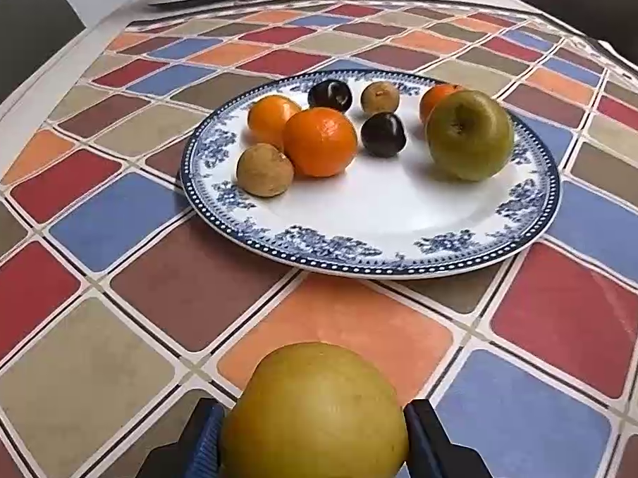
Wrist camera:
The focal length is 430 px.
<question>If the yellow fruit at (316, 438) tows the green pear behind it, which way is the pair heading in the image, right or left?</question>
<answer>left</answer>
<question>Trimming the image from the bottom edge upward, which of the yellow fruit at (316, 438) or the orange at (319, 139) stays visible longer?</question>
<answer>the orange</answer>
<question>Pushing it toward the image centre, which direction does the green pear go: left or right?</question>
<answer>left</answer>
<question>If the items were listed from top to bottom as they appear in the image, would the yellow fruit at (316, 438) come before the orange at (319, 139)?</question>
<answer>no</answer>
